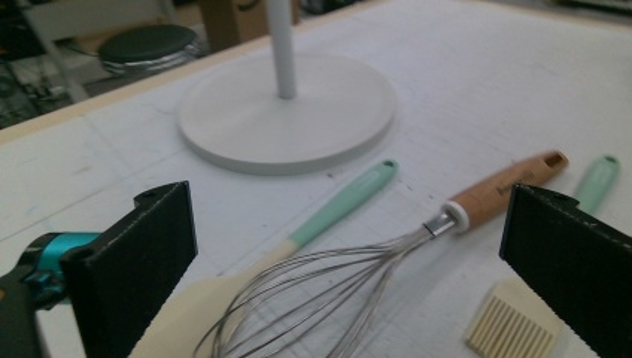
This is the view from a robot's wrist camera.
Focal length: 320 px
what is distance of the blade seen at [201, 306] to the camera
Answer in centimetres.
17.7 centimetres.
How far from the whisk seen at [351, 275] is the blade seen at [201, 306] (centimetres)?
8.5 centimetres.
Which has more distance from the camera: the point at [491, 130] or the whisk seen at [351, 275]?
The point at [491, 130].
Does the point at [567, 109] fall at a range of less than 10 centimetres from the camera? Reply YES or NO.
NO.
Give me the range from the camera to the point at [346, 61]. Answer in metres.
0.375 metres.
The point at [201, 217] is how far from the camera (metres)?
0.224 metres.
